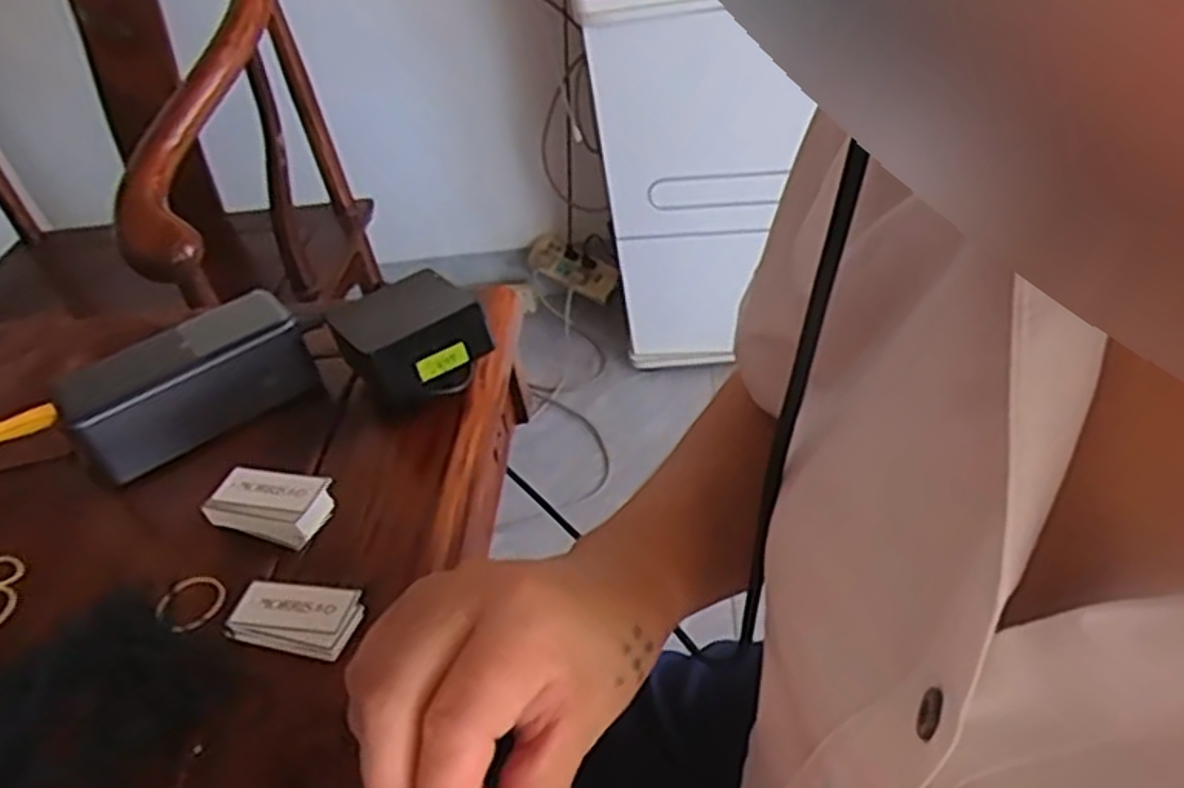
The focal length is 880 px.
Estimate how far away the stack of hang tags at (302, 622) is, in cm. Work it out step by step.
Endpoints: (229, 615), (357, 627)
Physical size ≈ 5.8 cm
Apparent size = √((357 - 229)² + (627 - 615)²) = 129 px
Depth = focal length · physical size / apparent size = 880 · 5.8 / 129 = 39.6 cm
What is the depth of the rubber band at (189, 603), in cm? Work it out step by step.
Endpoints: (158, 603), (228, 603)
Physical size ≈ 3.4 cm
Apparent size = 228 - 158 = 70 px
Depth = focal length · physical size / apparent size = 880 · 3.4 / 70 = 42.7 cm
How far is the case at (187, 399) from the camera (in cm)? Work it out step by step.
Endpoints: (74, 440), (301, 327)
Physical size ≈ 14.5 cm
Apparent size = √((301 - 74)² + (440 - 327)²) = 254 px
Depth = focal length · physical size / apparent size = 880 · 14.5 / 254 = 50.2 cm
